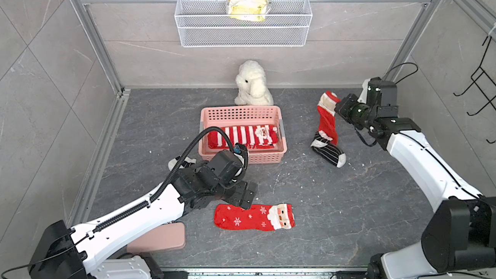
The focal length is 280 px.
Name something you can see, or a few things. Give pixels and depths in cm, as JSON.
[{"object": "red snowflake sock", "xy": [265, 218], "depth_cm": 85.8}, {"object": "red white santa sock", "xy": [249, 135], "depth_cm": 102.2}, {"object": "white plush toy", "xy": [250, 79], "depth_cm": 98.3}, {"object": "pink plastic basket", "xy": [210, 116], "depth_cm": 107.7}, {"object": "black white striped sock", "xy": [173, 163], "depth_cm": 98.5}, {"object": "yellow packet", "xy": [246, 2], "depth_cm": 87.6}]
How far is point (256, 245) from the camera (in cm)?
82.4
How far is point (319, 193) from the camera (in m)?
0.93
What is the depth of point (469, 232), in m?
0.43
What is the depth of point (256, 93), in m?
0.98
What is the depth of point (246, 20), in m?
0.91
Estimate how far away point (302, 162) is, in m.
1.00
